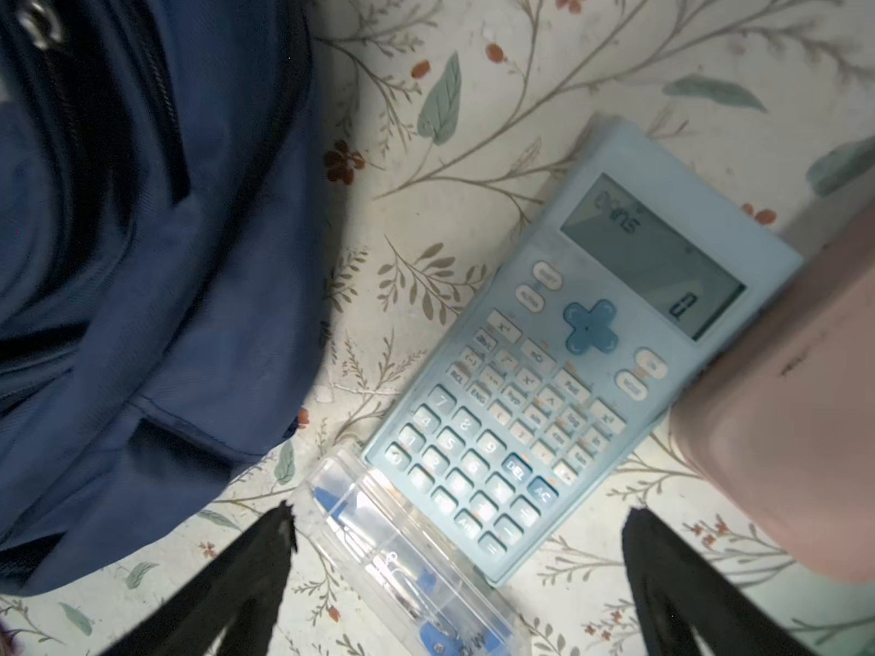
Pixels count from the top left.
1. Relative to the gripper in the camera image, which side does the light-blue calculator occupy, left or right?
[A] right
[B] left
[A]
2. If the gripper and the light-blue calculator were listed in the camera's left-to-right order, would the light-blue calculator come last?
[A] yes
[B] no
[A]
